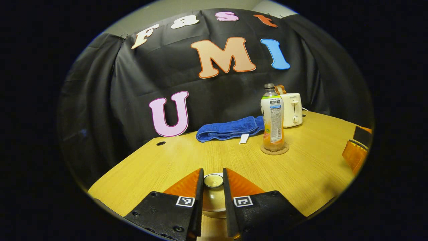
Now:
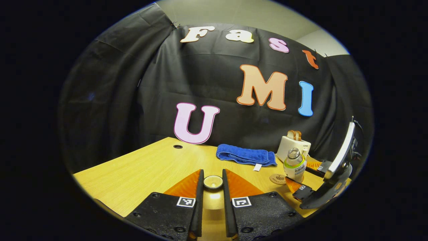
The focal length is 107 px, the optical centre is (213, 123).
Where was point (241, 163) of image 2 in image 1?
[225, 139]
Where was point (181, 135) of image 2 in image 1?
[162, 131]
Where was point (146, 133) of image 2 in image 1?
[134, 141]
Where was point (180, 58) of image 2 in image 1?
[136, 63]
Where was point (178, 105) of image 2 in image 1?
[150, 104]
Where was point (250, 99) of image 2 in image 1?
[213, 70]
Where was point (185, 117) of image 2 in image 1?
[160, 113]
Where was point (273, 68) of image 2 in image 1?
[227, 36]
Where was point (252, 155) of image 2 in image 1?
[236, 126]
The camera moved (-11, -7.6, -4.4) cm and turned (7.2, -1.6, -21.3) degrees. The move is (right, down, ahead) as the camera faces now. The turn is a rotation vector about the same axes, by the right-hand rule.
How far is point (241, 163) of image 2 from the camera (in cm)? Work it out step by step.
In image 1: (225, 139)
Lens distortion: too large to triangulate
Estimated depth: about 47.1 cm
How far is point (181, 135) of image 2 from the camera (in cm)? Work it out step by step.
In image 1: (162, 131)
Lens distortion: too large to triangulate
Estimated depth: about 71.2 cm
